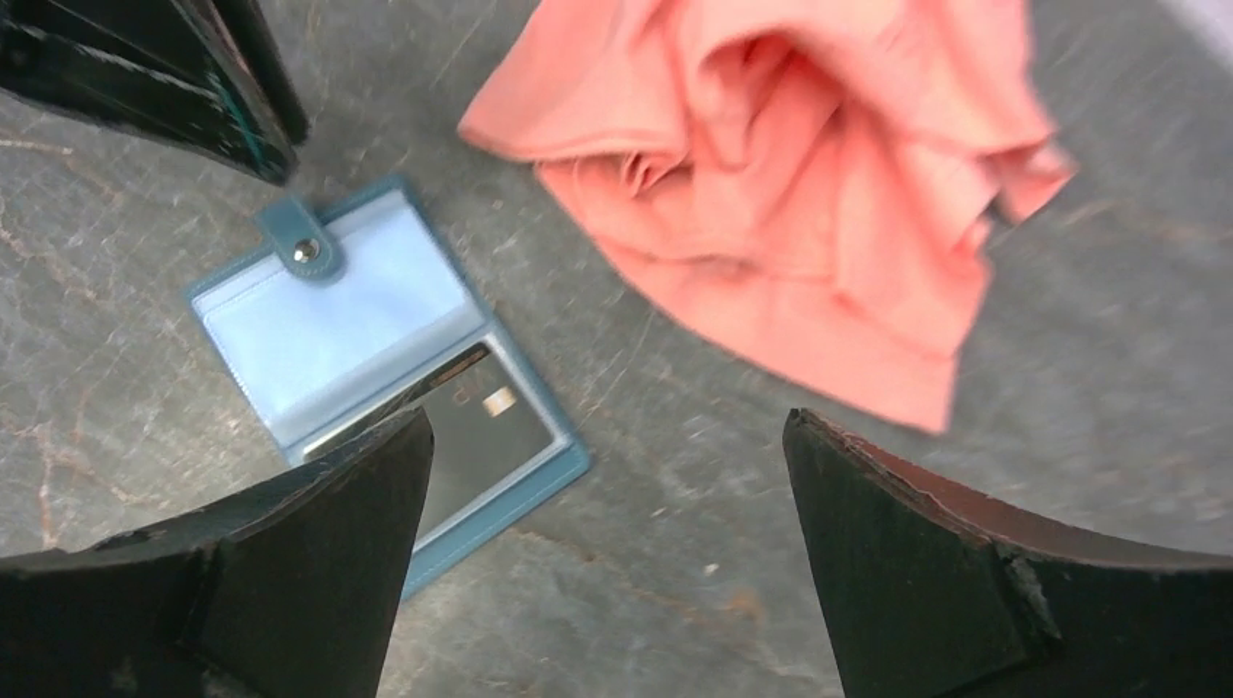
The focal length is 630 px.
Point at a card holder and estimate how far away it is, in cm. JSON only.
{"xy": [352, 327], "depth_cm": 25.8}
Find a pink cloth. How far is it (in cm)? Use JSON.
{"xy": [777, 144], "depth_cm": 28.4}
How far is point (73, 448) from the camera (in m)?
0.246
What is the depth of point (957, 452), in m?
0.297
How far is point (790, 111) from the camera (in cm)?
29.1
